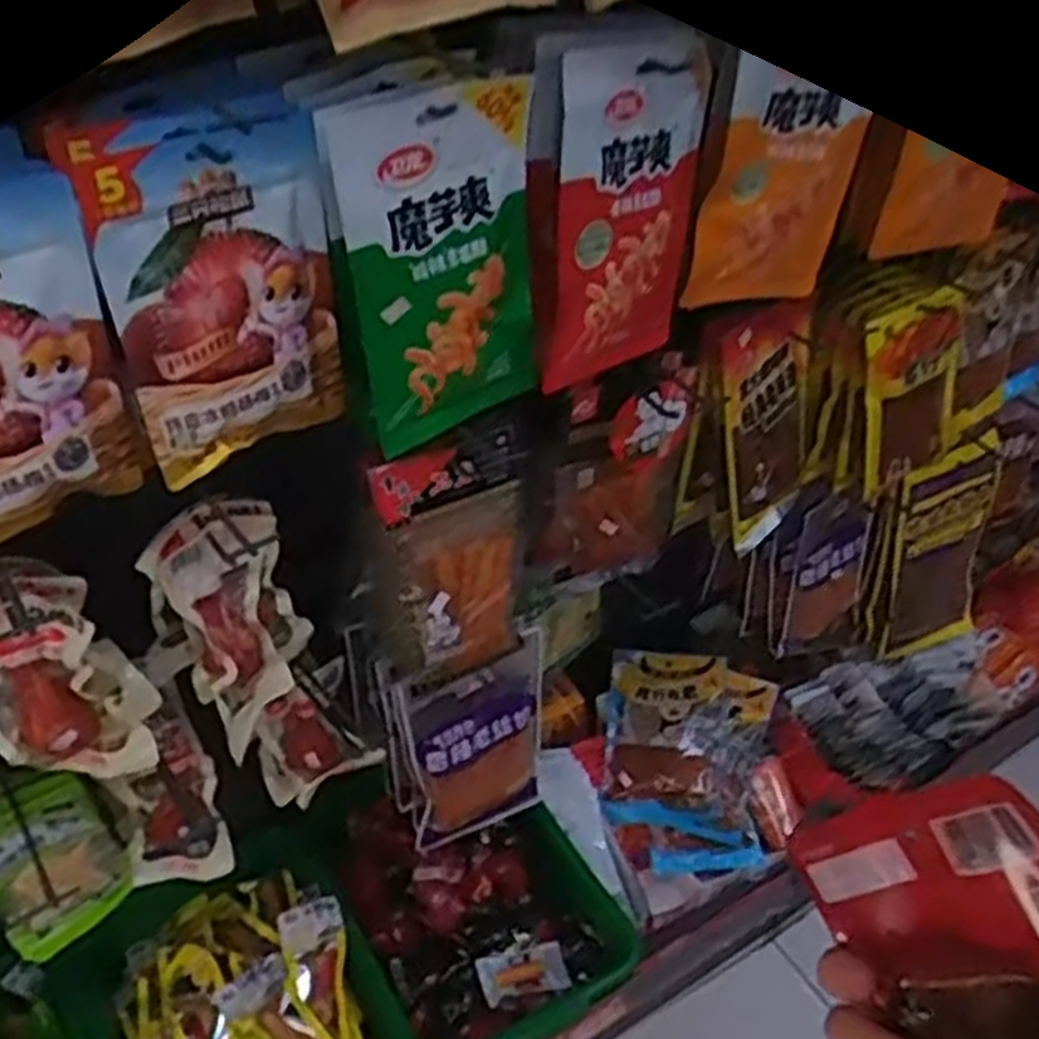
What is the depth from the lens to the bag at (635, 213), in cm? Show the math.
Opposite edges: (638, 40), (615, 366)
Real size across the view ≈ 25.5 cm
Size in pixels = √((638 - 615)² + (366 - 40)²) = 327 px
Focal length ≈ 990 px
Depth = focal length × real size / size in pixels = 990 × 25.5 / 327 = 77.2 cm
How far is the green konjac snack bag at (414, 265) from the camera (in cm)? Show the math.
Opposite edges: (424, 89), (468, 419)
Real size across the view ≈ 23.2 cm
Size in pixels = √((468 - 424)² + (419 - 89)²) = 333 px
Depth = focal length × real size / size in pixels = 990 × 23.2 / 333 = 69.0 cm
